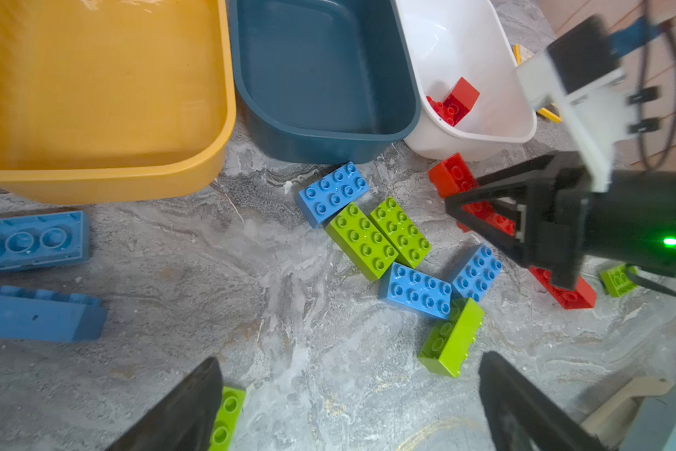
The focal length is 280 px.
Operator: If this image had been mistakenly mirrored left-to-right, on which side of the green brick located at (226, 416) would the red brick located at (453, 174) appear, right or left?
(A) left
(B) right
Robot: (A) left
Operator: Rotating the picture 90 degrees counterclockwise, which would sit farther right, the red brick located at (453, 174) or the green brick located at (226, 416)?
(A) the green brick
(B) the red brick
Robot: (A) the green brick
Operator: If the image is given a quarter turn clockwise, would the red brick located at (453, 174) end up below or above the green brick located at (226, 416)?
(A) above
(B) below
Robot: (B) below
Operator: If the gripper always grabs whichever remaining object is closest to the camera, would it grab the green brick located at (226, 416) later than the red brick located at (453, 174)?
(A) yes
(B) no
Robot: (B) no
